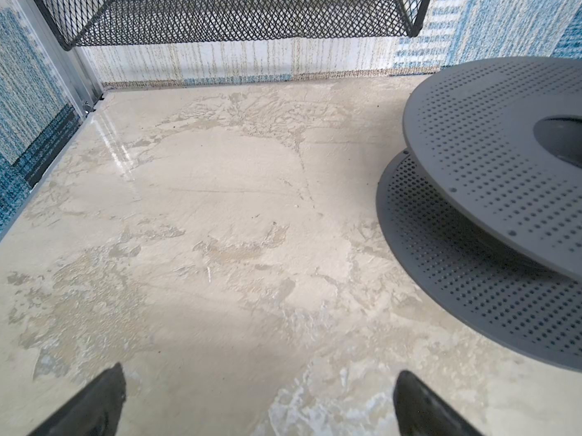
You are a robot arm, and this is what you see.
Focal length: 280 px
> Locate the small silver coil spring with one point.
not in the image
